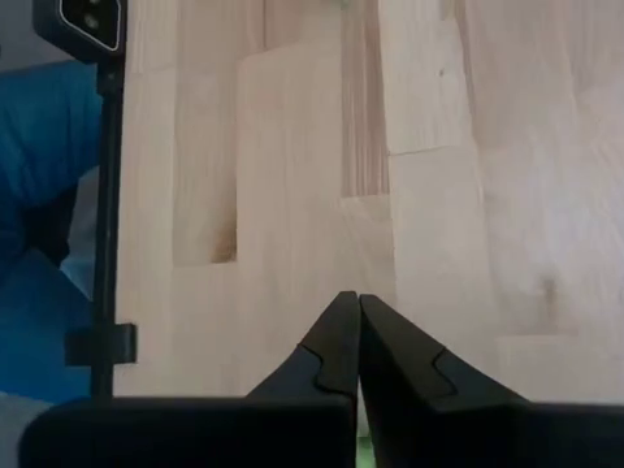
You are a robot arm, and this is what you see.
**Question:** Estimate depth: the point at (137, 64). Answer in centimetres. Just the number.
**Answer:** 30.3

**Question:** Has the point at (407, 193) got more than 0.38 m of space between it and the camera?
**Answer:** No

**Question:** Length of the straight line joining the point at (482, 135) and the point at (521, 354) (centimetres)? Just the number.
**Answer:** 11.1

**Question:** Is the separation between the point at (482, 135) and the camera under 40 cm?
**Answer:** Yes

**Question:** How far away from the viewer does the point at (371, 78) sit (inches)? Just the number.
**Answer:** 9.5

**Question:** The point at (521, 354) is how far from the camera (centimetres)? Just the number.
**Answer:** 19.9

